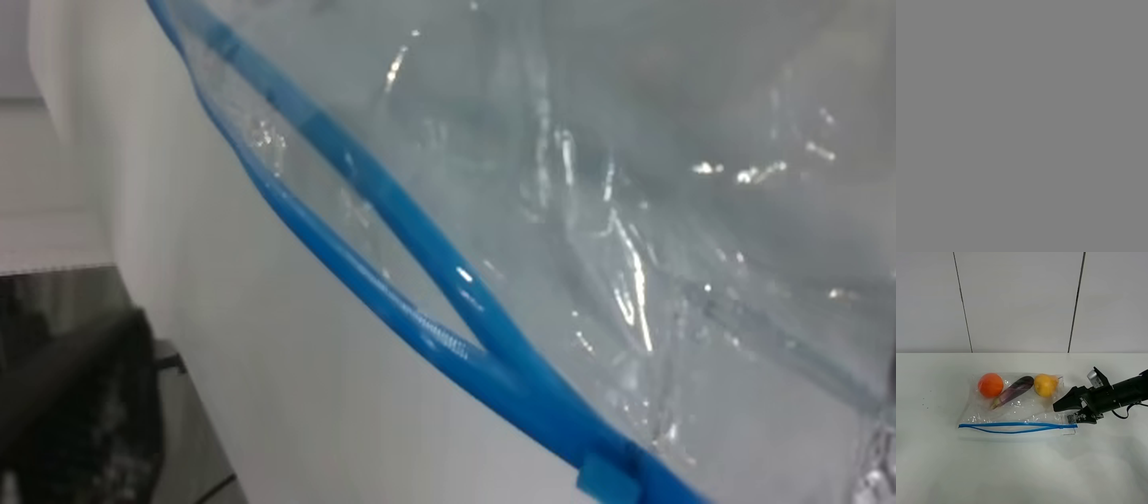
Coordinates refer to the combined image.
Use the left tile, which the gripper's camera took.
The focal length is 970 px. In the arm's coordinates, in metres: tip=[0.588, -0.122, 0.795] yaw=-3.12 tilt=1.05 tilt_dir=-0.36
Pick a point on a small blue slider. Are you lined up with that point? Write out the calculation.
Small blue slider: at (606, 480)
Going straight down, the gripper lands at: (855, 297)
Gap right in the picture: about -0.013 m
Gap up in the picture: about -0.026 m
Picture right, in the arm's axes = (cos(yaw), sin(yaw)) = (cos(-3.12), sin(-3.12)) = (-1.000, -0.022)
Picture up, in the arm's axes = (-sin(yaw), cos(yaw)) = (0.022, -1.000)
Move = gap right * picture right + gap up * picture up = -0.013 * (-1.000, -0.022) + (-0.026) * (0.022, -1.000) = (0.012, 0.026) m
New position = tip + move = (0.588, -0.122) + (0.012, 0.026) = (0.600, -0.096) m
Distance to move = sqrt(0.012^2 + 0.026^2) = 0.029 m
Lined up (within 0.02 m)? 0.029 >= 0.02, so no
